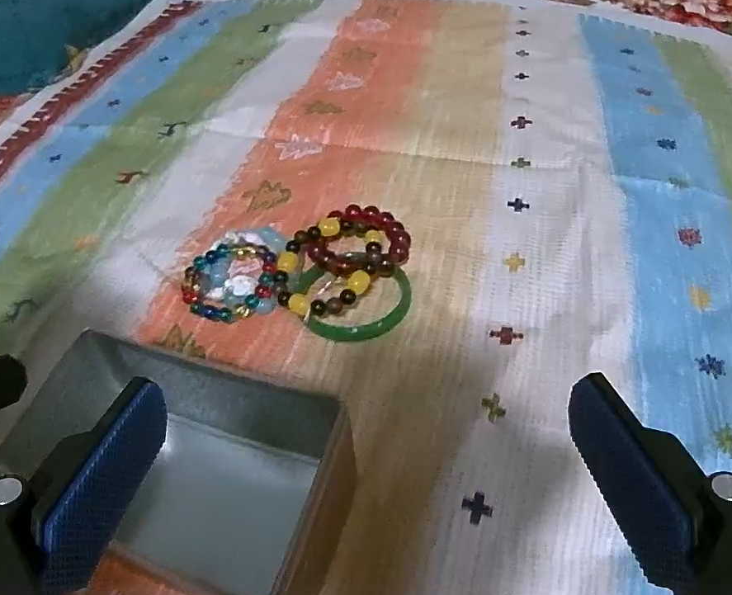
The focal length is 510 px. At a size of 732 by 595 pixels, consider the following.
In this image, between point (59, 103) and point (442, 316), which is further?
point (59, 103)

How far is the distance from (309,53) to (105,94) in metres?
0.270

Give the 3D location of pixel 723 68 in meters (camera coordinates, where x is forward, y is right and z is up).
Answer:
(0.525, 0.501, 0.306)

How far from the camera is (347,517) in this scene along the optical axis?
232 mm

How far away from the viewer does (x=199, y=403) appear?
0.245 meters

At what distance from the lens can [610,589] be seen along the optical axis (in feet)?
0.623

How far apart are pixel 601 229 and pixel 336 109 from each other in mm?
278

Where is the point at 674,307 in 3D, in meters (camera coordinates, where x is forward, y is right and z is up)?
(0.298, 0.208, -0.011)

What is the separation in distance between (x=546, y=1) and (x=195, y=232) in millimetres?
641

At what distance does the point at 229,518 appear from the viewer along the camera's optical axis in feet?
0.762

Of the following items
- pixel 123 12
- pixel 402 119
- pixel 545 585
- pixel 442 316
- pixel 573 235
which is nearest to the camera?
pixel 545 585

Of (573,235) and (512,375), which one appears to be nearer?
(512,375)

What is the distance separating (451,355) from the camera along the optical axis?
290 mm

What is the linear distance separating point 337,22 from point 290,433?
57.9 centimetres

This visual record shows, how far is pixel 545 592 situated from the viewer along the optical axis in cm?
19.5

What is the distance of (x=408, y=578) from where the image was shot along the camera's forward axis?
0.204 m

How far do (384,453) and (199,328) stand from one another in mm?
142

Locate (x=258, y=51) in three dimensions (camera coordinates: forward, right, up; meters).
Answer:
(0.577, -0.137, 0.307)

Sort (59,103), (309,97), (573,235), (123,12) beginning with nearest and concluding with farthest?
1. (573,235)
2. (309,97)
3. (59,103)
4. (123,12)

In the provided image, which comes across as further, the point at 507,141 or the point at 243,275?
the point at 507,141

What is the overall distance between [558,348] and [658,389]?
6.8cm

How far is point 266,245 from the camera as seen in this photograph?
0.351 m

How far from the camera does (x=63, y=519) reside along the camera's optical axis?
0.217ft
